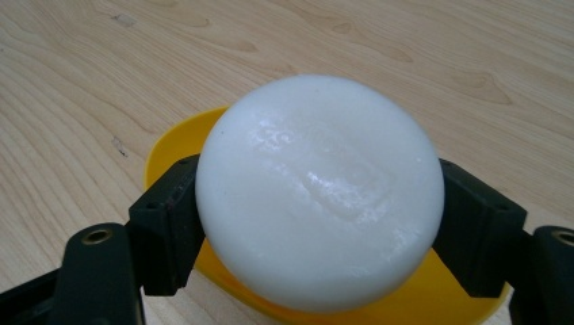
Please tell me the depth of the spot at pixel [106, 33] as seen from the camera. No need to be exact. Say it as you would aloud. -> Twenty-three centimetres.
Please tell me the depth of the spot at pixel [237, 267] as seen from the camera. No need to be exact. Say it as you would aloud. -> Seven centimetres.
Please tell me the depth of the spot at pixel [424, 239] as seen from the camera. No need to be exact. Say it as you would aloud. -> Seven centimetres.
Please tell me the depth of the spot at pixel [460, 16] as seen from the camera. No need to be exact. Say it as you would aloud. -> Twenty-three centimetres.
